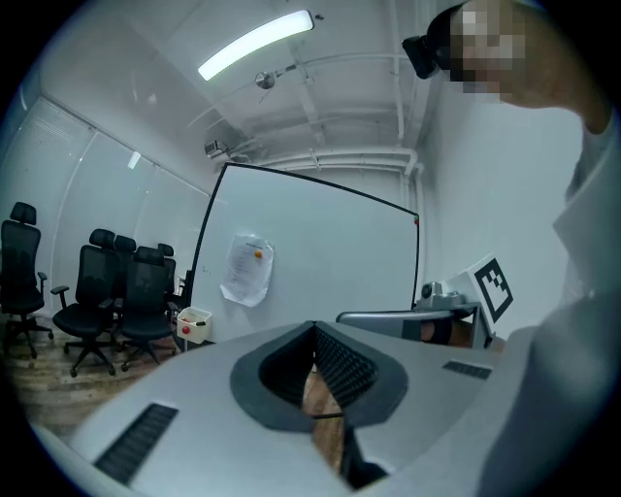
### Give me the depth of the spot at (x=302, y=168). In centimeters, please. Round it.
The spot at (x=302, y=168) sits about 204 cm away.

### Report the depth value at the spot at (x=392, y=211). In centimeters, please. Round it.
Its depth is about 78 cm.

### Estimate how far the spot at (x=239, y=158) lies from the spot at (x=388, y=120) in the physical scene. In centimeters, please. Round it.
Close to 254 cm.

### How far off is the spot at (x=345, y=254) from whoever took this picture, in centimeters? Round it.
It's 69 cm away.

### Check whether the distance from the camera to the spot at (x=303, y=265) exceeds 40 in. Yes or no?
No

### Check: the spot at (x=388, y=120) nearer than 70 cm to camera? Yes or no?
No

